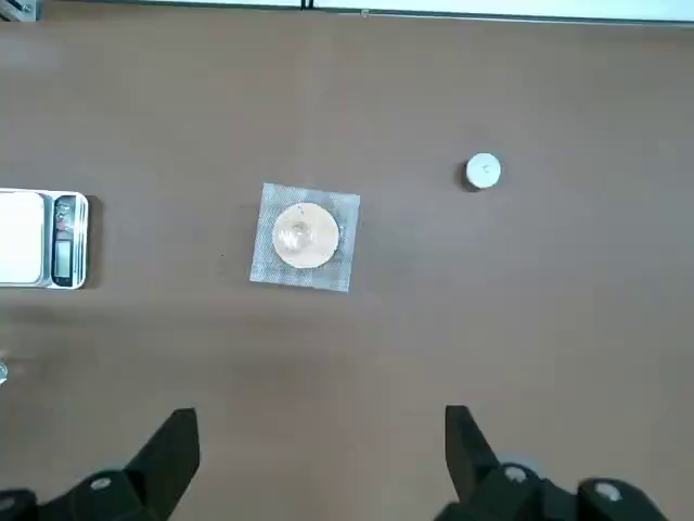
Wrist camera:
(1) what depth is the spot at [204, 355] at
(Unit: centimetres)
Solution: 66 centimetres
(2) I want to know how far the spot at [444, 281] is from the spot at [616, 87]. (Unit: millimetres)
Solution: 416 millimetres
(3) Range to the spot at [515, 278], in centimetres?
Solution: 67 centimetres
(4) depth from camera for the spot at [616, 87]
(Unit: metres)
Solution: 0.67 metres
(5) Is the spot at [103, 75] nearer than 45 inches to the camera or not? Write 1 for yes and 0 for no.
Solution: 1
